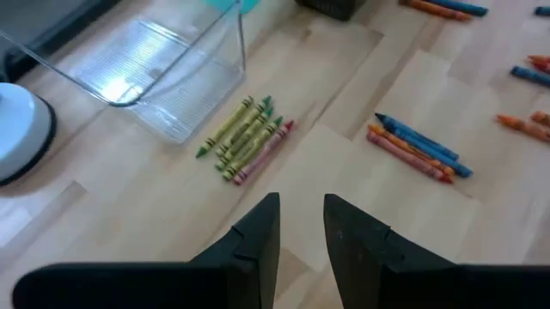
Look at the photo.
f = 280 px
- Quick one: lateral offset from the jaws to the thin blue crayon near (462, 171), in millimetres? Leave out the unit. Count left as positive.
= -167
- Side of the longer blue crayon near (392, 124) with respect to the end effector: left or right?
= right
- Give me the side offset to the orange crayon near (398, 142), measured from the fingertips. Give it in millimetres. Leave out the unit. Count left as positive.
= -112
- Sideways, where's the red crayon near (375, 137) compared to the fingertips, in millimetres? Leave out the unit. Positive means left.
= -90
